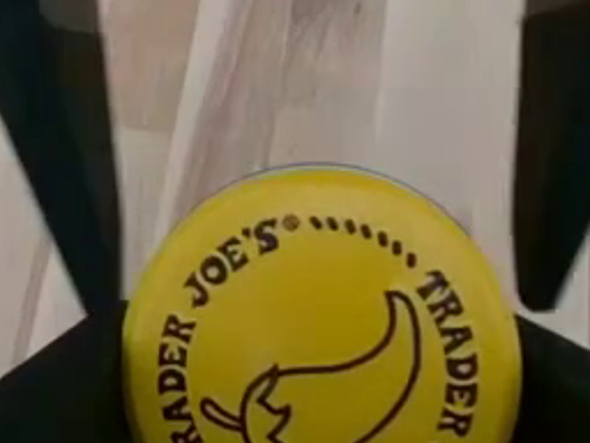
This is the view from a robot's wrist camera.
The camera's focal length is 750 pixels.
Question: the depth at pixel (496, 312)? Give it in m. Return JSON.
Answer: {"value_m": 0.089}

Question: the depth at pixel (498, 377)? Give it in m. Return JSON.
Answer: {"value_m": 0.088}

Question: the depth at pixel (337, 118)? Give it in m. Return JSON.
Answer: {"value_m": 0.332}

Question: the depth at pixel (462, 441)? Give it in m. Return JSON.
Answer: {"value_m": 0.088}

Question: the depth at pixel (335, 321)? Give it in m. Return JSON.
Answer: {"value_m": 0.088}

